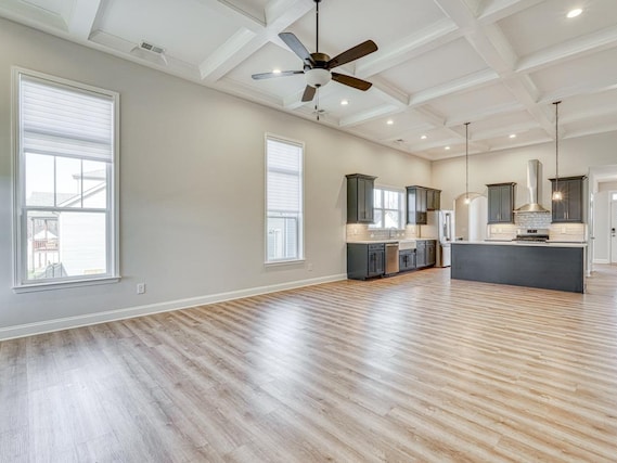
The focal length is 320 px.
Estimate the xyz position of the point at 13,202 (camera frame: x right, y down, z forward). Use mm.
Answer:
(-3189, -318, 3617)

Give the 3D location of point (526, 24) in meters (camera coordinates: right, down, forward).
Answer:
(2.52, -2.39, 3.60)

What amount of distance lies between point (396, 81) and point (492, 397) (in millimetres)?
4616

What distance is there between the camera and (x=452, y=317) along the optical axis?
4171 mm

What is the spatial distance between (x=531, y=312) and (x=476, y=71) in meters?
3.58

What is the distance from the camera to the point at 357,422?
1948 mm

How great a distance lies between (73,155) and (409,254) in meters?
7.34

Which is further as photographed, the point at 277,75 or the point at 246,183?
the point at 246,183

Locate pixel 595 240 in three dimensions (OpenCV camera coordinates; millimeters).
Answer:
(9591, 287, 10309)

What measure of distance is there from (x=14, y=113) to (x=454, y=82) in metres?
5.82

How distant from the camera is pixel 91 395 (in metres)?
2.37

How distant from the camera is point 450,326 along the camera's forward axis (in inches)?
148

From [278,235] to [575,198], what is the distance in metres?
7.19

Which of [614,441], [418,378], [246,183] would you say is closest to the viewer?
[614,441]

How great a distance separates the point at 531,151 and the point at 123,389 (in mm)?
9976

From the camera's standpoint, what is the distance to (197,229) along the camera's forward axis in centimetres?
502

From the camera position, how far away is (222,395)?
2318 millimetres

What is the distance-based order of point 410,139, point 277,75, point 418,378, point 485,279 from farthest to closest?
point 410,139, point 485,279, point 277,75, point 418,378

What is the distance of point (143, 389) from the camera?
2429mm

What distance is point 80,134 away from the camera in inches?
159

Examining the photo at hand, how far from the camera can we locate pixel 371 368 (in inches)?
106

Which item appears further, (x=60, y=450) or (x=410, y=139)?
(x=410, y=139)

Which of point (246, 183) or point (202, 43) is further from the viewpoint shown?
point (246, 183)
